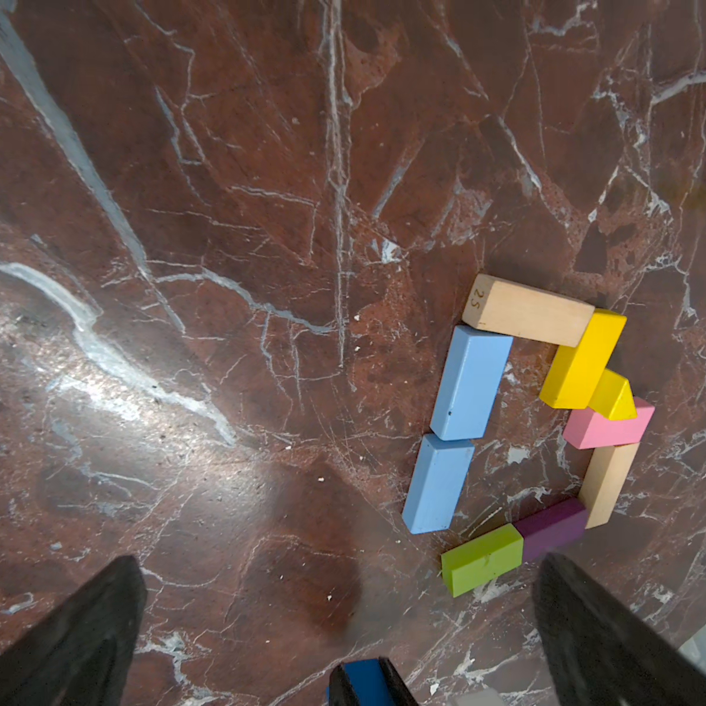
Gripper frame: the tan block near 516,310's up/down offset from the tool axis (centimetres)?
1.3 cm up.
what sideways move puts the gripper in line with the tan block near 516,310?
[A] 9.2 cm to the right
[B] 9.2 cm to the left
A
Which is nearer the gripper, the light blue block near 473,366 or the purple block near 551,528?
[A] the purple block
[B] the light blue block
B
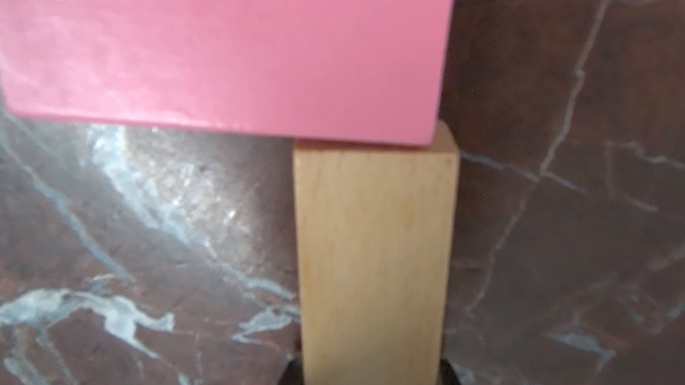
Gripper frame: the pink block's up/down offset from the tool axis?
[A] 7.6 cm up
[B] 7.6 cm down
A
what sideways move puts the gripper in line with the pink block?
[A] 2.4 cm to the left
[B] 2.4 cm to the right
A
